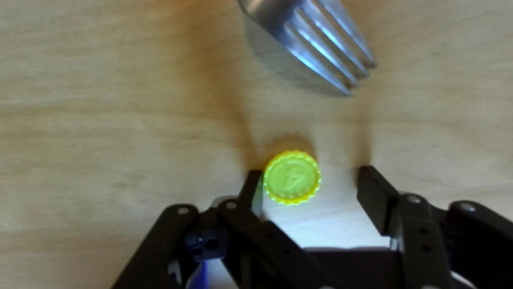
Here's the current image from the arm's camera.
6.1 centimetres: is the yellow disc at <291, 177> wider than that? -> no
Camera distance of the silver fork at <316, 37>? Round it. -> about 12 centimetres
